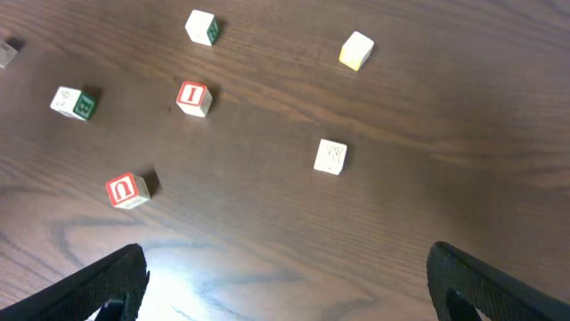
The off-center distance of the green-sided block at [84, 110] from the gripper centerline is 25.7 cm left.
The straight-line distance between the gripper tips and the pale block at [331, 154] is 24.0 cm.
The axial distance from the jaws to the red-printed block at [127, 190] is 20.4 cm.
Judging by eye, the green-sided block at [84, 110] is 36.8 cm from the camera.
